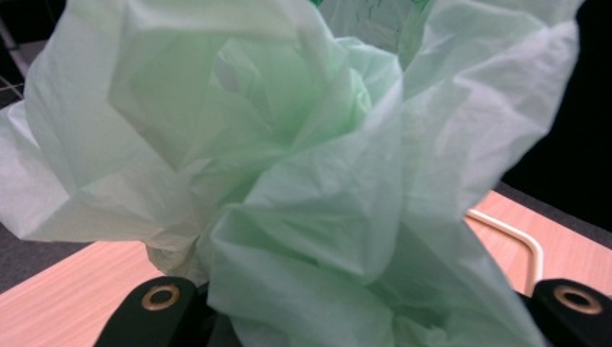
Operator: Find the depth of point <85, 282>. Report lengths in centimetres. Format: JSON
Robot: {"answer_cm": 36.4}
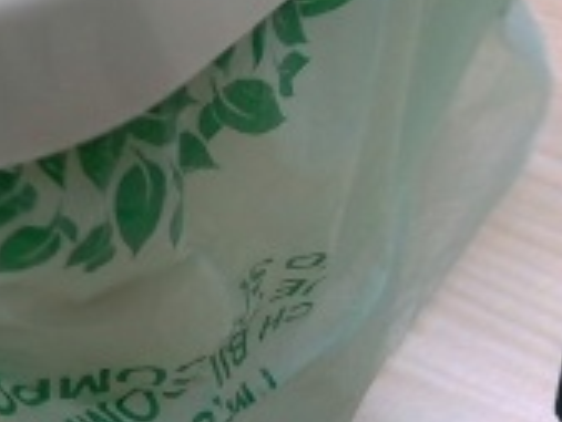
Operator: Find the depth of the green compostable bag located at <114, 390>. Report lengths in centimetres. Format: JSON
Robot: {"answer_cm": 9.8}
